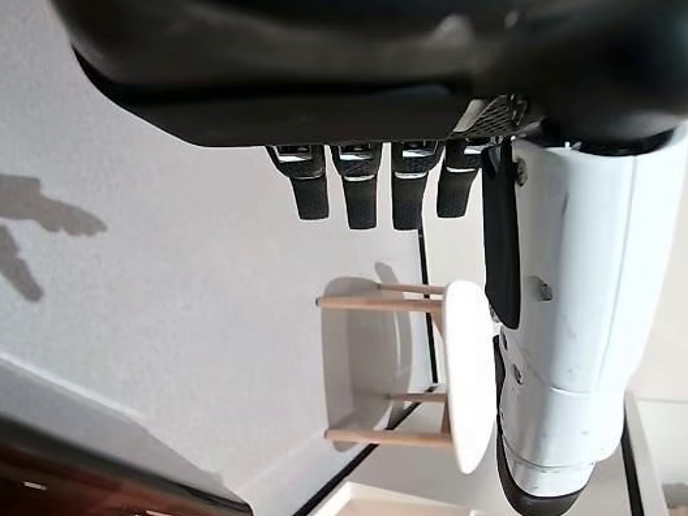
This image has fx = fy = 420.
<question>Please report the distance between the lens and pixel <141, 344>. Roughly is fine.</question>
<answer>69 centimeters</answer>
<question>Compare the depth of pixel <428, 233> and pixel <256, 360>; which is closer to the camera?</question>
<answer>Pixel <256, 360></answer>
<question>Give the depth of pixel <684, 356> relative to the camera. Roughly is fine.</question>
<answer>116 centimeters</answer>
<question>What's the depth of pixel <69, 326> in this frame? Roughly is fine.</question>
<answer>61 centimeters</answer>
